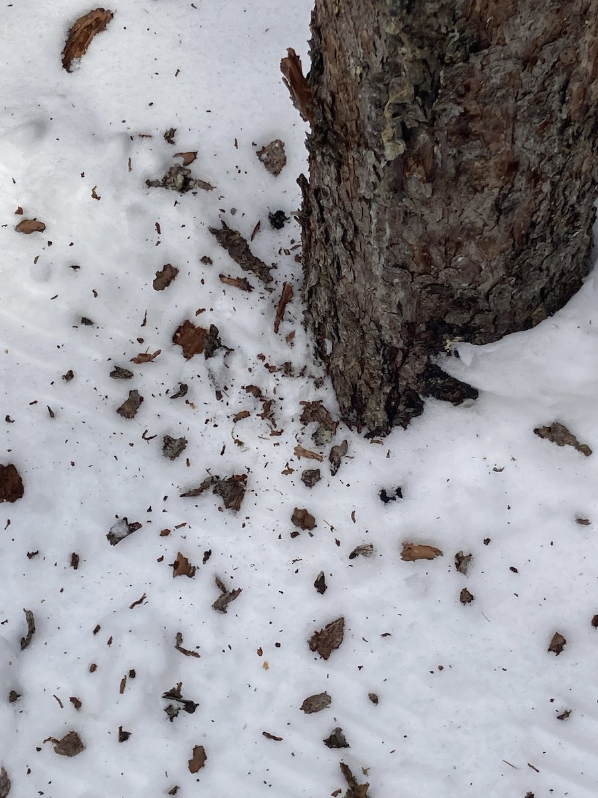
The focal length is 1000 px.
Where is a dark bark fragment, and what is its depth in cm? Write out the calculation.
Location: (240, 251)
Endpoints: (210, 227), (270, 282)
Apparent size = sqrt((270 - 210)**2 + (282 - 227)**2) = 81 px
Real size ~ 9.0 cm
Distance from the camera = focal length * real size / apparent size = 1000 * 9.0 / 81 = 111.1 cm
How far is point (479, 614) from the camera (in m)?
1.018
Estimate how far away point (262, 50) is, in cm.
116.9
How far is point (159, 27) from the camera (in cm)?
117.0
